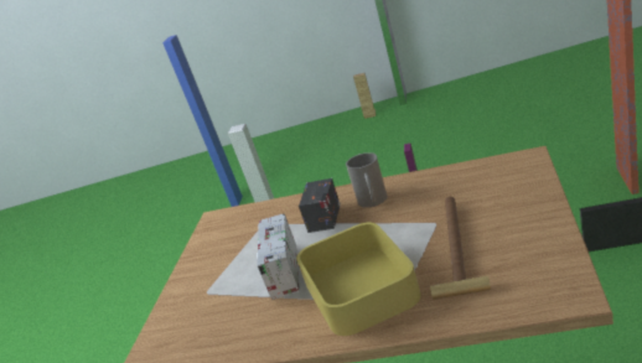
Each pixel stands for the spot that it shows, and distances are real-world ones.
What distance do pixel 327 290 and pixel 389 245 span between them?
15.8 centimetres

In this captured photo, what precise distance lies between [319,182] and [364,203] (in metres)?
0.124

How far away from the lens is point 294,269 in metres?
1.371

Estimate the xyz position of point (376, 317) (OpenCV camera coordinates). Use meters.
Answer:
(0.102, 0.252, 1.181)

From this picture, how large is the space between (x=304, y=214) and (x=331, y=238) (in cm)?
17.7

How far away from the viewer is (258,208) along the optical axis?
1750mm

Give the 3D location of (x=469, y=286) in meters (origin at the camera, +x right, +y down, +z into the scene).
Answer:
(0.274, 0.195, 1.172)

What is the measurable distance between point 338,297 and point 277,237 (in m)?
0.201

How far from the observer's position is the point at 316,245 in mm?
1367

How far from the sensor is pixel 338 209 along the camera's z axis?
63.36 inches

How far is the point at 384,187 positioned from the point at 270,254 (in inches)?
15.27

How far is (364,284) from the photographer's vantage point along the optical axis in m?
1.302

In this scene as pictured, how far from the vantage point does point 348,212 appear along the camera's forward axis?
62.66 inches

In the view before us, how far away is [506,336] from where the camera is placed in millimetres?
1086

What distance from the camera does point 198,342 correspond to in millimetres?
1303

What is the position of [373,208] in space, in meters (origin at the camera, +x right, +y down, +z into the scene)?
(0.128, 0.066, 1.572)

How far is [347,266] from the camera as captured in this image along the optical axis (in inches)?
54.14

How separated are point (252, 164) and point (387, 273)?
59.53 inches
